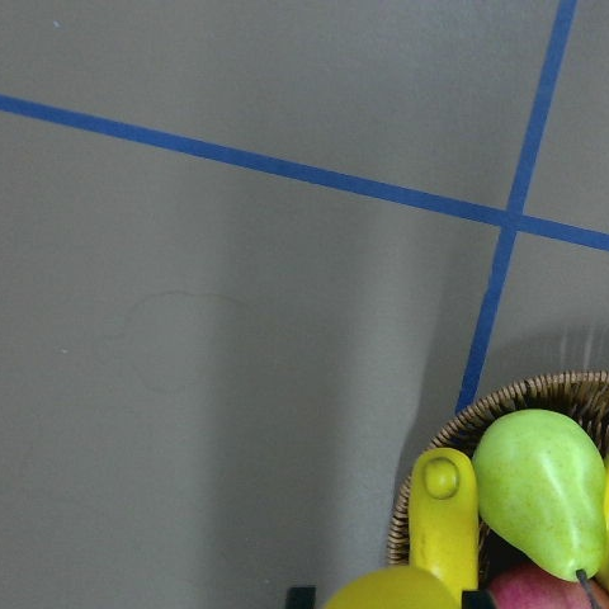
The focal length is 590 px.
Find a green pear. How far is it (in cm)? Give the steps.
Location: (536, 462)
Endpoints: (537, 410), (540, 566)
Apparent span = √((540 − 537)² + (566 − 410)²) = 156 px
Physical span ≈ 7.8 cm
Depth = focal length × physical span ÷ apparent span = 590 × 7.8 ÷ 156 = 29.5 cm
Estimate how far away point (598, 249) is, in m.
0.359
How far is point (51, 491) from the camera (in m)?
0.410
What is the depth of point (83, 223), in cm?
39.3
